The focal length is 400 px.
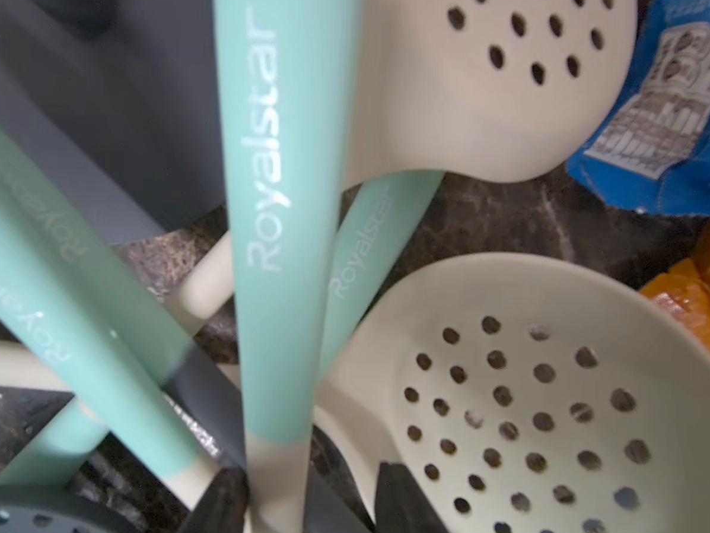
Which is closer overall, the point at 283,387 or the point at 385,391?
the point at 283,387

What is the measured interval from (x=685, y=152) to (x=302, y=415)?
126 millimetres

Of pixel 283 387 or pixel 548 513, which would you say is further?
pixel 548 513

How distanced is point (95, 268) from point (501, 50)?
0.342ft

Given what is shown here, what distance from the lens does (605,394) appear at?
4.52 inches

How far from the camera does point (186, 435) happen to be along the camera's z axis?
0.319 feet

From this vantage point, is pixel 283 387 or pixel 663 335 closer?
pixel 283 387

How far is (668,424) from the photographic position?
0.108 meters

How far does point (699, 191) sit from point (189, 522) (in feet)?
0.512

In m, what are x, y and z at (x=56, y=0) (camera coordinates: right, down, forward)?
(-0.080, -0.066, 0.096)

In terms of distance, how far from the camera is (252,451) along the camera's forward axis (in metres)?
0.081

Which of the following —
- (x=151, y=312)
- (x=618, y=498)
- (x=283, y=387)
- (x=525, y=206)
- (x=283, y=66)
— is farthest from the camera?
(x=525, y=206)

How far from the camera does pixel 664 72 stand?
121 millimetres

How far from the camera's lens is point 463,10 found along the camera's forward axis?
0.289ft

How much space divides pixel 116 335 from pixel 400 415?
0.094 meters

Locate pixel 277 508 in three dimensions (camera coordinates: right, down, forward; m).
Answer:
(-0.018, 0.050, 0.088)

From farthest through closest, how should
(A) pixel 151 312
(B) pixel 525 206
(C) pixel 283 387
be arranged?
(B) pixel 525 206, (A) pixel 151 312, (C) pixel 283 387

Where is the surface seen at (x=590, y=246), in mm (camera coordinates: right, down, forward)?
(78, -7, 144)

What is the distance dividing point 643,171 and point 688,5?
44mm

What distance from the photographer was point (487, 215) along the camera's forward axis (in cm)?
13.9

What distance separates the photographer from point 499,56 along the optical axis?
0.306 feet

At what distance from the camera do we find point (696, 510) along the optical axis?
105 mm
